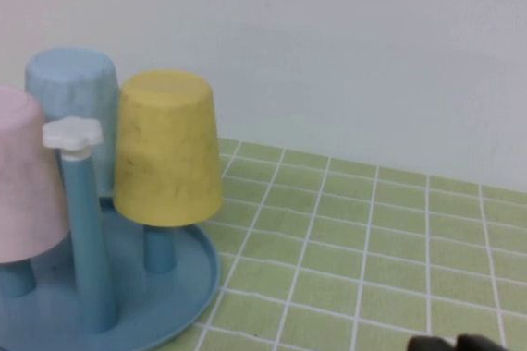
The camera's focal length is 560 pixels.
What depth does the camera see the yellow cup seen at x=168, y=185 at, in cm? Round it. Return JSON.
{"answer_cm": 38}
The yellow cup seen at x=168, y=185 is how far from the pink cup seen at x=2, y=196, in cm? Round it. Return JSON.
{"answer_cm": 10}
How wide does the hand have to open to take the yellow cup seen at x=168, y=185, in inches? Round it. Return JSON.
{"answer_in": 3}
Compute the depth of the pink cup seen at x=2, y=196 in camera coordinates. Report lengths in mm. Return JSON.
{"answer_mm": 331}
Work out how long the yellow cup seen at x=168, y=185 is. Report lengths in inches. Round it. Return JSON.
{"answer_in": 4}
